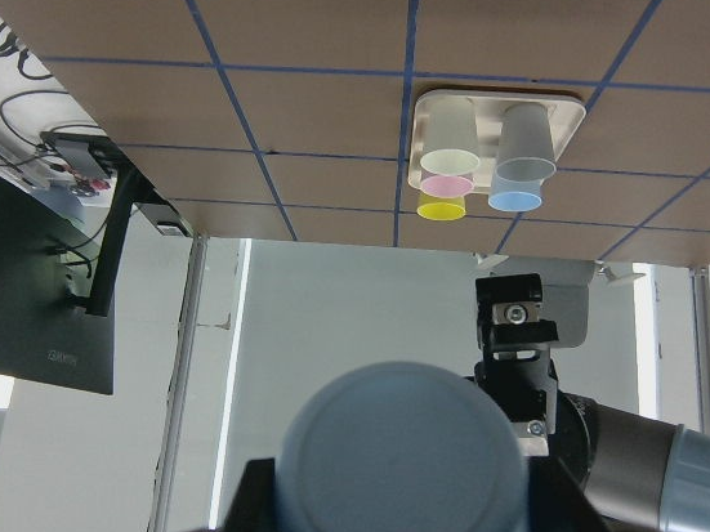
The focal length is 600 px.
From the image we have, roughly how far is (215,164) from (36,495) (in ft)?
6.50

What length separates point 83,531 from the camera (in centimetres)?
231.9

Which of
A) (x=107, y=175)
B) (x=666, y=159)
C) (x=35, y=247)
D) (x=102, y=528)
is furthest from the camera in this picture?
(x=102, y=528)

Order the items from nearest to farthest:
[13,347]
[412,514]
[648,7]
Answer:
[412,514], [648,7], [13,347]

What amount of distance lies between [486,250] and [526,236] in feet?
0.44

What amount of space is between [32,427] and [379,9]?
7.930 ft

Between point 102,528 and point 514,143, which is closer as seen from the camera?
point 514,143

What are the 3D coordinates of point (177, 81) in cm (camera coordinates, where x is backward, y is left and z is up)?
(-80.2, 23.7, 24.6)

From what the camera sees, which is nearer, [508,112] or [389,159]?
[508,112]

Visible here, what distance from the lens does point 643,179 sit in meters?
0.97

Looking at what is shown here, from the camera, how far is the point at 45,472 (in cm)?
238.2

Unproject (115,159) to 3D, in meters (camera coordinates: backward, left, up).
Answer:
(-1.180, 0.471, 0.210)

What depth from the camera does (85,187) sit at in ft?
4.41

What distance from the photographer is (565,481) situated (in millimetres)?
136

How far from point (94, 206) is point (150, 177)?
0.41 m

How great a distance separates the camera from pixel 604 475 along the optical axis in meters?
0.40

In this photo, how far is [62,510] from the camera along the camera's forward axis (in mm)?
2340

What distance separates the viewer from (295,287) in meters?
2.52

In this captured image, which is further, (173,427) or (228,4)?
(173,427)

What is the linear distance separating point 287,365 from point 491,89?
6.079 ft

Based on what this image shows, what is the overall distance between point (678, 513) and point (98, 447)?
2.42 metres

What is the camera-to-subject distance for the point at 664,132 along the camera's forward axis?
32.53 inches

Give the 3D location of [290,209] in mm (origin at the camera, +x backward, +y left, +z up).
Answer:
(-1232, 132, 117)
